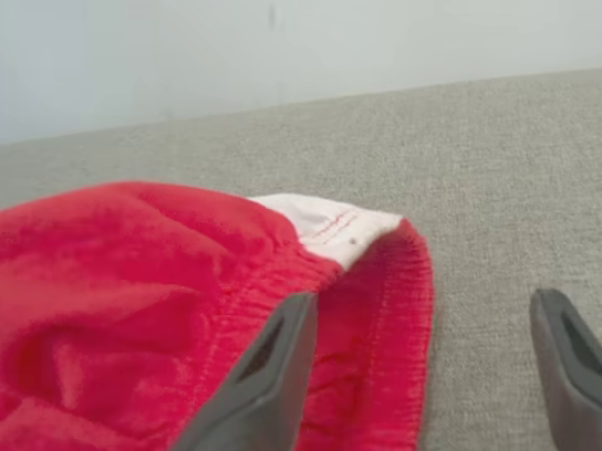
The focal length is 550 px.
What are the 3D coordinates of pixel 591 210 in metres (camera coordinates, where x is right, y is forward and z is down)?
(0.101, 0.175, -0.007)

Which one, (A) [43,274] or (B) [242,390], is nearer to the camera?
(B) [242,390]

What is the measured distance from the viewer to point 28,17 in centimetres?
52.2

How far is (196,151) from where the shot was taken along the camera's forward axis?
33.4 cm

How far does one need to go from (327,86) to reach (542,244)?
13.70 inches

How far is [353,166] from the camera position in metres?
0.257

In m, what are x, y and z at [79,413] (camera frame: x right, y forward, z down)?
(-0.048, 0.129, 0.042)

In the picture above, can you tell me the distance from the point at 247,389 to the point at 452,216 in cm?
13.3

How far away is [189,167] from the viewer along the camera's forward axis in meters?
0.320

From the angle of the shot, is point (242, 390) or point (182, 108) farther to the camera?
point (182, 108)

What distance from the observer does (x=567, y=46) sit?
0.416 meters

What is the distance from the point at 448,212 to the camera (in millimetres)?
199

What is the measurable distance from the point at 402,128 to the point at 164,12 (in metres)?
0.290

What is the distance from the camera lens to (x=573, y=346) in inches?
3.34

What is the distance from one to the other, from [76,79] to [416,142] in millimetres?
385

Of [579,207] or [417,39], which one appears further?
[417,39]

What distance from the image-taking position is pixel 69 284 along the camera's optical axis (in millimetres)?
146

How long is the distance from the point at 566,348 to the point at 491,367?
0.060 metres

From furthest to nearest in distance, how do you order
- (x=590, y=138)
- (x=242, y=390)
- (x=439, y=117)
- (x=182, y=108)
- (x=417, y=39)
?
(x=182, y=108)
(x=417, y=39)
(x=439, y=117)
(x=590, y=138)
(x=242, y=390)

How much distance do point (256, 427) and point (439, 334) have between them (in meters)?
0.088

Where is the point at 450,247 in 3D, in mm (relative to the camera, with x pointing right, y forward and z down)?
(51, 184, 7)

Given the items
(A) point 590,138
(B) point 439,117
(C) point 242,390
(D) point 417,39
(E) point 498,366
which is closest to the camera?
(C) point 242,390

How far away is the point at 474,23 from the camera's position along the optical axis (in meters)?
0.428
